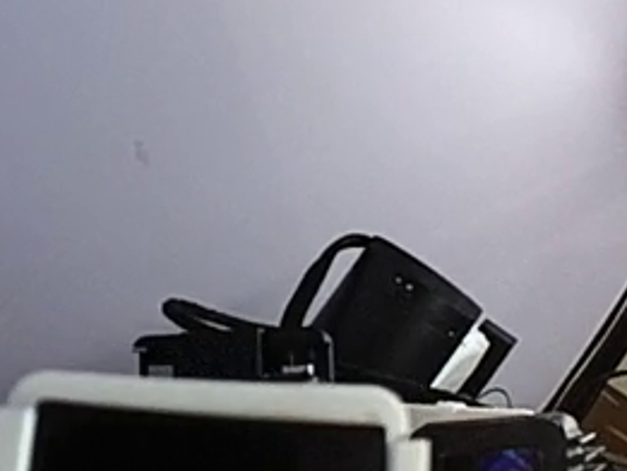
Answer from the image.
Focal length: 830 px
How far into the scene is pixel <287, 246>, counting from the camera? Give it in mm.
799 mm
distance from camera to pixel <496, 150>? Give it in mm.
801 mm
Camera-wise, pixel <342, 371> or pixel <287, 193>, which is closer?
pixel <342, 371>
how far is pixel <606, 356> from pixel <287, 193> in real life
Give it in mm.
379 mm
